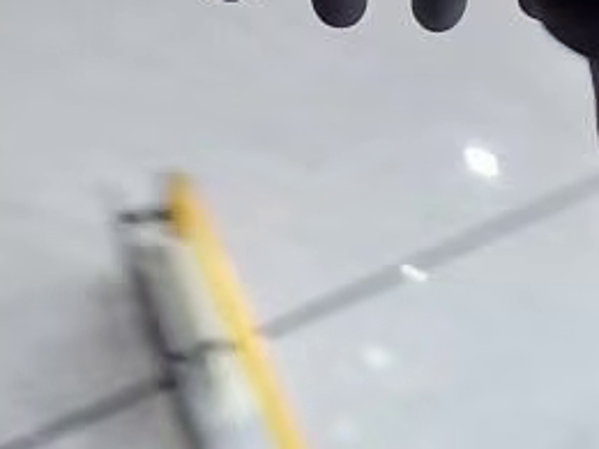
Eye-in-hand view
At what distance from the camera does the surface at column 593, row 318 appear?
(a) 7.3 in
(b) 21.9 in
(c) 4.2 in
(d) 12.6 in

b

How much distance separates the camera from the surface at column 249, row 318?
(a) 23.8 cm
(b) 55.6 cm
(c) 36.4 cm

b

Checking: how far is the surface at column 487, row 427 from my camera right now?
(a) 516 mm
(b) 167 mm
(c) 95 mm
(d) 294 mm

a

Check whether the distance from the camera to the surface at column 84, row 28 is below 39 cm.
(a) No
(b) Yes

a

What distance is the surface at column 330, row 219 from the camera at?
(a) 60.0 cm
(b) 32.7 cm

a

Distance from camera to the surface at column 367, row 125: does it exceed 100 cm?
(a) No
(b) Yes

a

